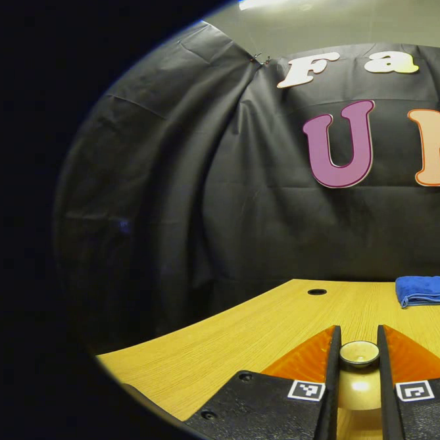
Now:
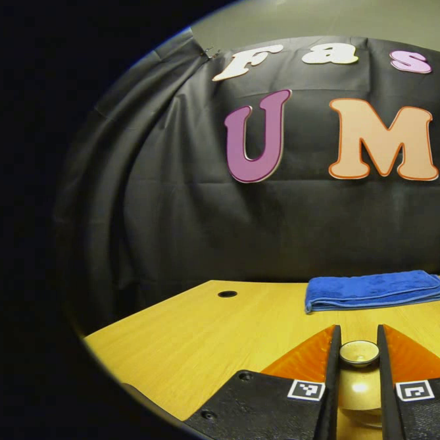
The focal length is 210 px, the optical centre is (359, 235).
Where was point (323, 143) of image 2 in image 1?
[406, 152]
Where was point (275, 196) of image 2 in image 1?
[363, 201]
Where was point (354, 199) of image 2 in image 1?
[436, 204]
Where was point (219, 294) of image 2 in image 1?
[308, 292]
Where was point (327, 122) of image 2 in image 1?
[407, 131]
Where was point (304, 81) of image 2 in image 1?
[375, 91]
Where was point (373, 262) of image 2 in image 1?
out of view
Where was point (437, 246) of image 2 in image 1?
out of view
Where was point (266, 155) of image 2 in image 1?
[355, 162]
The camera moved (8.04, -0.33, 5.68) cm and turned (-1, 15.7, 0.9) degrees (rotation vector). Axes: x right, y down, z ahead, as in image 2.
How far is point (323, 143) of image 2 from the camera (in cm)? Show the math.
Match in image 1: (406, 152)
Lens distortion: too large to triangulate
Depth by eye ≈ 56.7 cm
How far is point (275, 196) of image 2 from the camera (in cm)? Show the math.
Match in image 1: (363, 201)
Lens distortion: too large to triangulate
Depth by eye ≈ 56.5 cm
